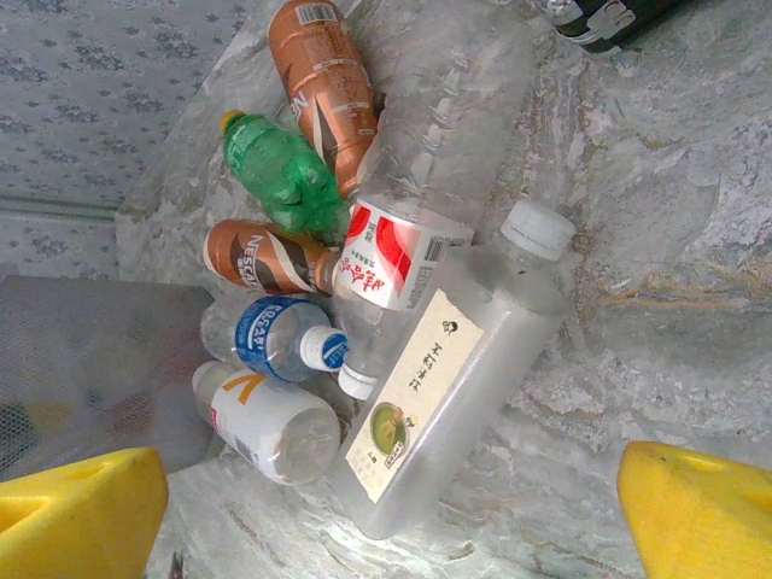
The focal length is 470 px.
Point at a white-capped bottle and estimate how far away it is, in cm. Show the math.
Pixel: (282, 428)
Endpoints: (242, 455), (283, 382)
Apparent span = √((283 - 242)² + (455 - 382)²) = 84 px
Real span ≈ 6.0 cm
Depth = focal length × real span / apparent span = 470 × 6.0 / 84 = 33.6 cm
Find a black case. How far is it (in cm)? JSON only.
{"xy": [596, 24], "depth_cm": 19.0}
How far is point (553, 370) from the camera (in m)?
0.247
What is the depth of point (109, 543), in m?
0.077
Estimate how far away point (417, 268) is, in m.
0.249
